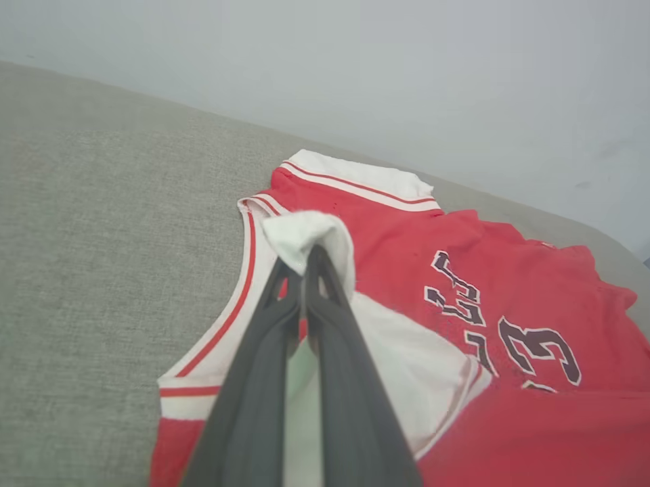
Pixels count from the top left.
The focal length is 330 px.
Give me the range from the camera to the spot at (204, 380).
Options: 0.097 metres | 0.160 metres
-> 0.160 metres
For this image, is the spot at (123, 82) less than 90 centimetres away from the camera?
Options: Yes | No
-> Yes
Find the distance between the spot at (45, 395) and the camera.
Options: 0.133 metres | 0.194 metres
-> 0.133 metres
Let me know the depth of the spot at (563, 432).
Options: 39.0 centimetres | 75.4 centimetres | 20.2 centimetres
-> 20.2 centimetres
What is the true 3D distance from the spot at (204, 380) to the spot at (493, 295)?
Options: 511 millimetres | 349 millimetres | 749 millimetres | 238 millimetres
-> 238 millimetres
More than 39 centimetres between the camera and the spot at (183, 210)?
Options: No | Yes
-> No
